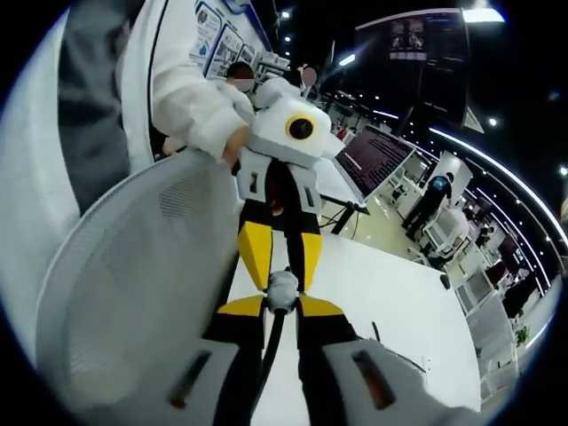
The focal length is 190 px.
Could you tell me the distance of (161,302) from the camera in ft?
0.600

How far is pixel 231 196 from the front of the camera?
393 millimetres

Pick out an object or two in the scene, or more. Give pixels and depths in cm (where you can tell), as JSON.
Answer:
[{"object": "black cable", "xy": [272, 346]}, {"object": "gland", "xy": [282, 289], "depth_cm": 11.8}]

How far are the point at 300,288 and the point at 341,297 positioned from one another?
35.2cm

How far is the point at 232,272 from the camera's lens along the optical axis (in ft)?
1.289

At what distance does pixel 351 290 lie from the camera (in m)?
0.452

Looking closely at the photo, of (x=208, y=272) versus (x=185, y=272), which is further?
(x=208, y=272)

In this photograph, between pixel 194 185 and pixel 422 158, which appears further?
pixel 422 158

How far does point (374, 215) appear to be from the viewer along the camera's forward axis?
307.6 cm

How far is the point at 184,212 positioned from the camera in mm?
242

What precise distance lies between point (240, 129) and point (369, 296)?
0.512 meters

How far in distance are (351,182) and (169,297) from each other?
610 mm

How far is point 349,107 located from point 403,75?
199.17 inches

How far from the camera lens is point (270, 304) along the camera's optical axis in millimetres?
113

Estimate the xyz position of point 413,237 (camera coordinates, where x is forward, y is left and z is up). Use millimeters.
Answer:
(2941, -2481, -435)

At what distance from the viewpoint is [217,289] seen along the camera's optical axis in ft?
1.065

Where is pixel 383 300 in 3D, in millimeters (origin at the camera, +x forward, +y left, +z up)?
(458, -299, -256)

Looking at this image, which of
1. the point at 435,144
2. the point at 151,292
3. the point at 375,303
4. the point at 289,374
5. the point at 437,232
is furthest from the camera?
the point at 435,144
